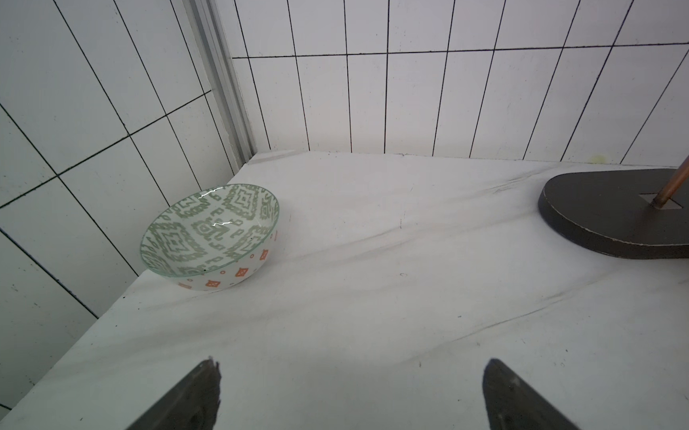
Query: Where along the depth axis is point (x=405, y=355), counting from the camera? (Unit: cm) Tell me briefly.
Result: I'd say 19.1 centimetres.
Query: What depth would a depth sensor at the camera report for point (x=272, y=115)? (Unit: cm) Tell me briefly.
Result: 44.5 centimetres from the camera.
Query: What depth does the camera see point (x=460, y=41) at? (Unit: cm) Tell me briefly.
Result: 34.7 centimetres or so.
Query: What's the camera's distance to point (x=147, y=122)? (Unit: cm) Tell me briefly.
Result: It's roughly 32.3 centimetres from the lens.
Query: Tell me the distance between the camera and point (x=499, y=36). (Unit: cm) Tell me briefly.
Result: I'd say 33.6 centimetres.
Query: Camera-to-point (x=217, y=67) range? (Unit: cm) Tell me briefly.
Result: Point (x=217, y=67) sits about 40.6 centimetres away.
